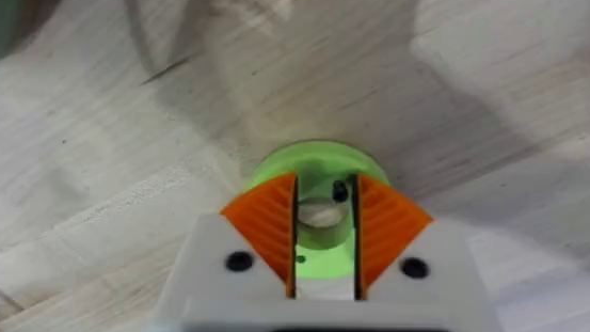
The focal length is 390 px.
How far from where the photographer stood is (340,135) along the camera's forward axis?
0.211 metres

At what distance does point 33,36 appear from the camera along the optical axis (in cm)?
19.6

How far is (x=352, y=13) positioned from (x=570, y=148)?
0.142 m

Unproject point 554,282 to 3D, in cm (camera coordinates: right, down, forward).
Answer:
(17.7, 7.9, 25.7)

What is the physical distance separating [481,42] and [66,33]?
200mm

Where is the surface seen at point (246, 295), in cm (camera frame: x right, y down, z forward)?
(-1.3, 3.6, 10.9)

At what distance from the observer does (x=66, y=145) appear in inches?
8.89

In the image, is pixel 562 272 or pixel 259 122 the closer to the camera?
pixel 259 122

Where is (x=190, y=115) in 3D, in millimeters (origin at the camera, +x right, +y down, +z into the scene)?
(-56, -27, 212)

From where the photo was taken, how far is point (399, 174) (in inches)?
8.71

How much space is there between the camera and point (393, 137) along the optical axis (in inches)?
8.25

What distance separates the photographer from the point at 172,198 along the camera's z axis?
240mm

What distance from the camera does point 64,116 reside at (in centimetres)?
21.7

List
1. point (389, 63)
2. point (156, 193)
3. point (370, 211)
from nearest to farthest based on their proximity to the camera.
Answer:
point (370, 211), point (389, 63), point (156, 193)

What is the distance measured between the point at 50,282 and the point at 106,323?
5.1 centimetres

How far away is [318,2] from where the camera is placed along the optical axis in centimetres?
17.8

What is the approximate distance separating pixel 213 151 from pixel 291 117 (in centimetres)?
4.9

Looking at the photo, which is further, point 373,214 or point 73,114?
point 73,114

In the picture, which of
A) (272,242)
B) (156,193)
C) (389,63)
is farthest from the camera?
(156,193)

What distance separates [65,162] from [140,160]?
4.4 centimetres

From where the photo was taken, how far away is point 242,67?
19.6 centimetres

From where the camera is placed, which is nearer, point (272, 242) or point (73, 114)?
point (272, 242)

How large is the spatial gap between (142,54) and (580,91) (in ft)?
0.727
